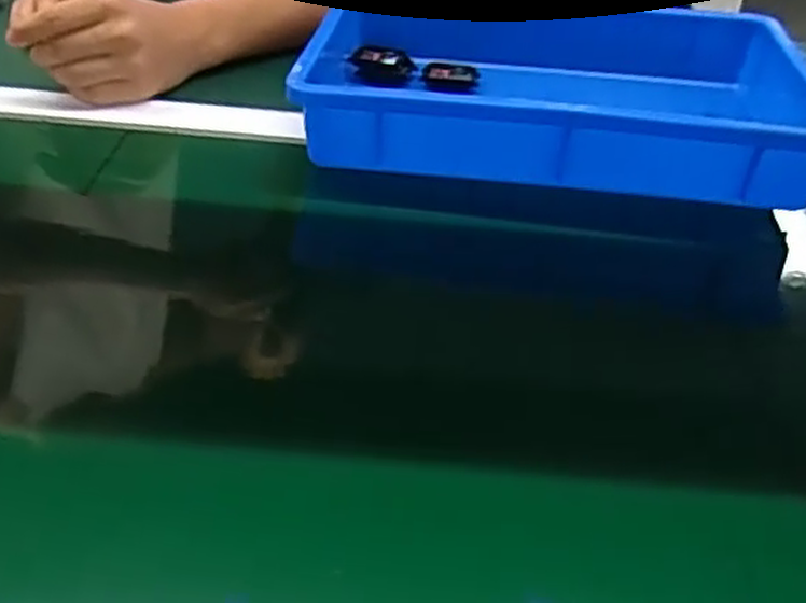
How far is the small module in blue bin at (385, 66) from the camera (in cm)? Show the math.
Edges: (348, 58), (415, 69)
Actual span ≈ 5.9 cm
Apparent span = √((415 − 348)² + (69 − 58)²) = 68 px
Focal length ≈ 830 px
Depth = focal length × actual span ÷ apparent span = 830 × 5.9 ÷ 68 = 72.0 cm
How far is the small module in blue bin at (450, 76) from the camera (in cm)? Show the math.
Edges: (421, 75), (479, 79)
Actual span ≈ 4.9 cm
Apparent span = √((479 − 421)² + (79 − 75)²) = 58 px
Depth = focal length × actual span ÷ apparent span = 830 × 4.9 ÷ 58 = 70.1 cm
